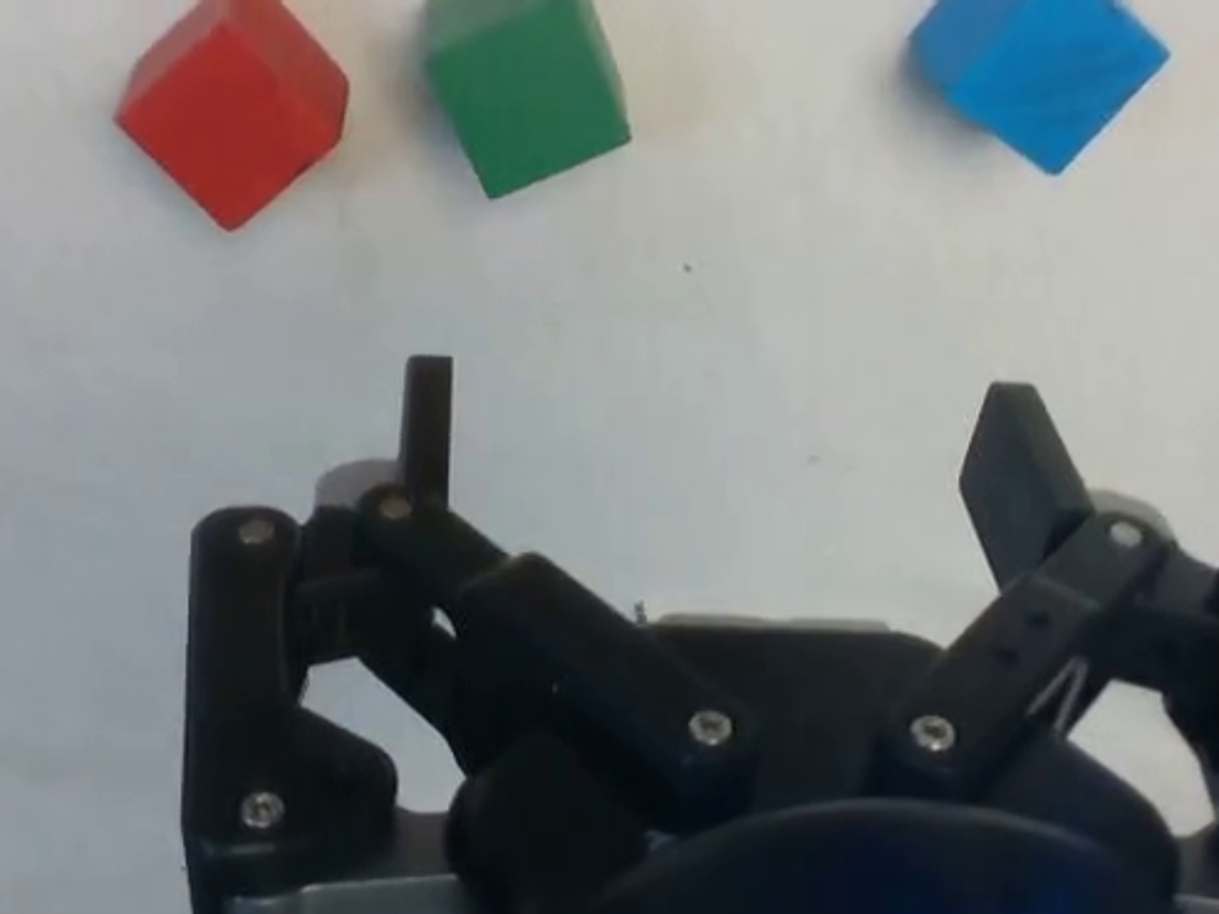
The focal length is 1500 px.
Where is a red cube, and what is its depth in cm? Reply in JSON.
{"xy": [234, 105], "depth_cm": 45.6}
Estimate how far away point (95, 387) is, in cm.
57.8
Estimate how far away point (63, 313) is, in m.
0.56
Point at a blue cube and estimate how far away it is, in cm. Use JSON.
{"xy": [1036, 70], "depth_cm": 45.2}
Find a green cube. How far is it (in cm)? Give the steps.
Location: (524, 85)
Edges: (440, 108), (609, 45)
Size in pixels = sqrt((609 - 440)^2 + (108 - 45)^2) = 180 px
Real size ≈ 5.4 cm
Depth = focal length * real size / size in pixels = 1500 * 5.4 / 180 = 45.0 cm
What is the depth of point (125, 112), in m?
0.46
